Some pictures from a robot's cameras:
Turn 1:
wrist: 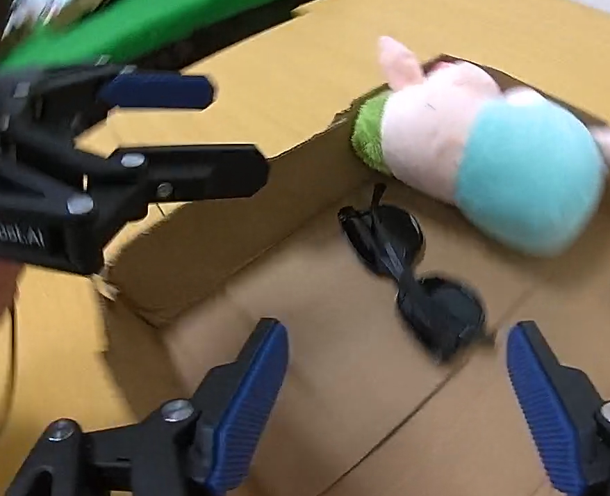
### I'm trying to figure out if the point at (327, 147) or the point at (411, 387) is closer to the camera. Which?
Closer: the point at (411, 387)

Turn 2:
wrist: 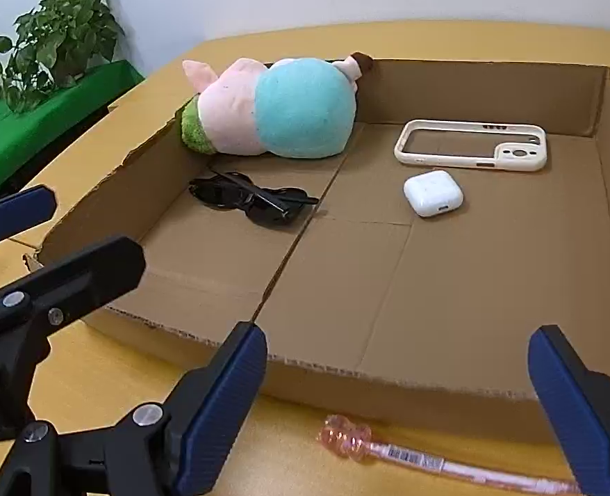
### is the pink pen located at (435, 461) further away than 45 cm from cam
no

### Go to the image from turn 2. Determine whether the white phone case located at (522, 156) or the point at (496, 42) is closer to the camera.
The white phone case located at (522, 156), I think.

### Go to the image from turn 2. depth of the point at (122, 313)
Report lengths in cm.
That's 23.0 cm.

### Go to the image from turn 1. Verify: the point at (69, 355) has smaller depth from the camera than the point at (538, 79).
yes

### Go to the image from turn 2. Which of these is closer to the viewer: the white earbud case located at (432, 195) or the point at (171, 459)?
Pretty sure it's the point at (171, 459).

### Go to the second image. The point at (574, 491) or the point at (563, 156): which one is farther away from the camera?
Looks like the point at (563, 156).

